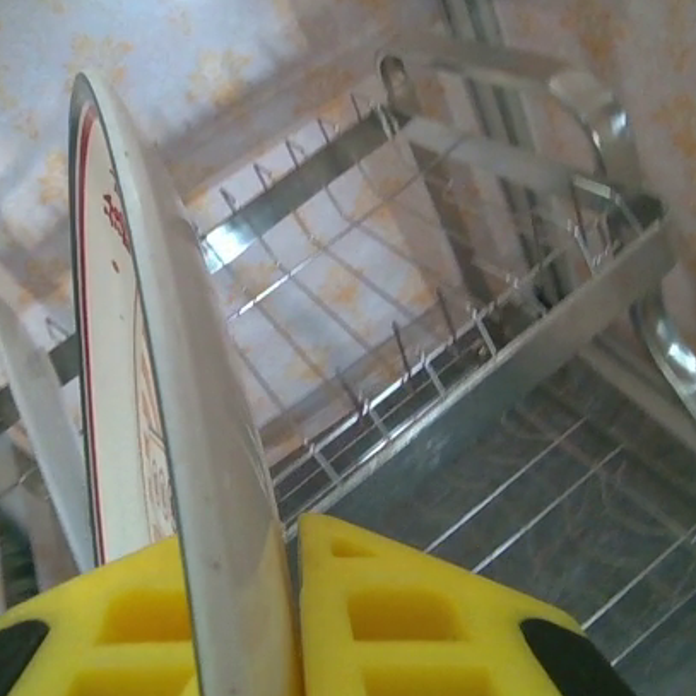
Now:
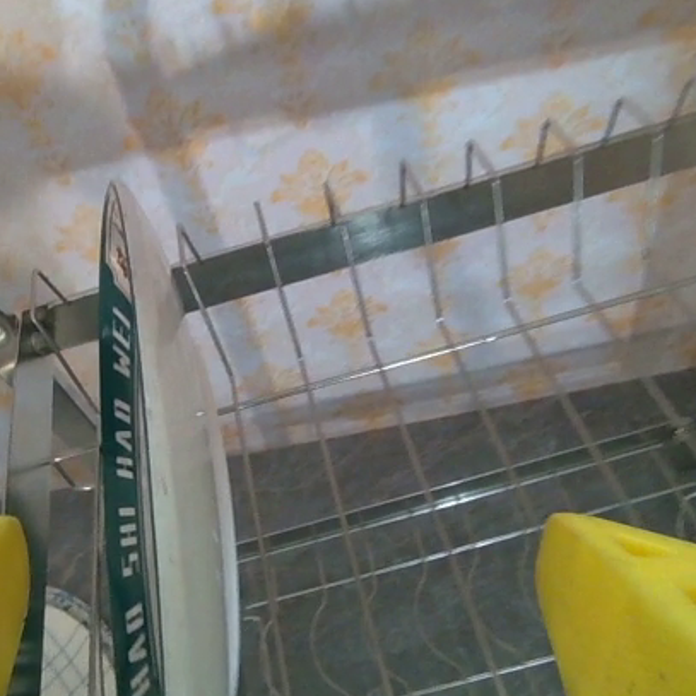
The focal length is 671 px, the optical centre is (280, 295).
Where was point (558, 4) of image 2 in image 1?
[240, 123]
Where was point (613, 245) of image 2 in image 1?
[375, 245]
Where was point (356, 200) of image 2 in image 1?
hidden
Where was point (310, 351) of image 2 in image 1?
hidden
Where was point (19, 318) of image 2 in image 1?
out of view
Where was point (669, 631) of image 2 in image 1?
on the gripper
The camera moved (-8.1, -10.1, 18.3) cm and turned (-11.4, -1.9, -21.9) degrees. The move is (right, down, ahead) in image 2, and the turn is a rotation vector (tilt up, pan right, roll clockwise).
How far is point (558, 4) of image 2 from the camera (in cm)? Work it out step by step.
In image 1: (240, 123)
Lens distortion: small
Without the rotation = (240, 123) rotated by (11.4, 1.9, 21.9) degrees = (358, -24)
Parallax in x = 358 - 558 = -200 px
Pixels from centre = 358 - 280 = 78 px
Depth = (focal length * move right - pixels from centre * move ahead) / parallax = (671 * (-8.1) - 78 * 18.3) / (-200) = (-5435.1 - 1427.4) / (-200) = -6862.5 / (-200) = 34.3 cm
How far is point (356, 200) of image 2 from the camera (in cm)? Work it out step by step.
In image 1: hidden, so can't triangulate
Depth by eye ≈ 42.2 cm
